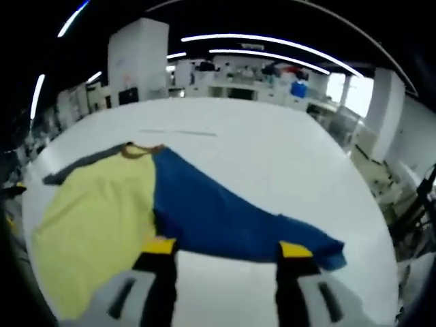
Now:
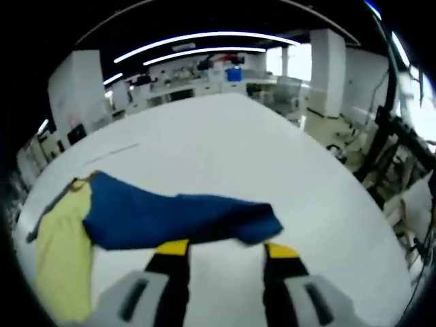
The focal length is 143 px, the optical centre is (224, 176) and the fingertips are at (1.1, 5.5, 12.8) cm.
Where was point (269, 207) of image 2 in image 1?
[342, 245]
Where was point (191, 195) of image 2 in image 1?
[293, 219]
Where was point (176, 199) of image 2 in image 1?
[277, 219]
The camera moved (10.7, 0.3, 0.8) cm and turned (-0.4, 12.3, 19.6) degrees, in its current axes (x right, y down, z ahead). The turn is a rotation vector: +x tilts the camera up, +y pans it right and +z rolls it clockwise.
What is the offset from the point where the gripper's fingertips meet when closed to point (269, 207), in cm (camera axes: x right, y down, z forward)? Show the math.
In image 1: (342, 245)
Lens distortion: too large to triangulate
Depth by eye ≈ 15.0 cm
Right of the camera ≈ 5.0 cm
Down from the camera ≈ 3.4 cm
From the fingertips = (right, down, depth) − fingertips = (5.0, 3.4, 15.0) − (1.1, 5.5, 12.8) = (3.9, -2.1, 2.2) cm
Between the fingers? no
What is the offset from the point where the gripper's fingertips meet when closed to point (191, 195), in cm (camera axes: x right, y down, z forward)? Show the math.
In image 1: (293, 219)
Lens distortion: too large to triangulate
Depth by eye ≈ 17.3 cm
Right of the camera = (x − centre x) × depth ÷ focal length = (191 − 224) × 17.3 ÷ 143 = -4.0 cm
Down from the camera = (y − centre y) × depth ÷ focal length = (195 − 176) × 17.3 ÷ 143 = 2.3 cm
From the fingertips = (right, down, depth) − fingertips = (-4.0, 2.3, 17.3) − (1.1, 5.5, 12.8) = (-5.1, -3.2, 4.5) cm
Between the fingers? no
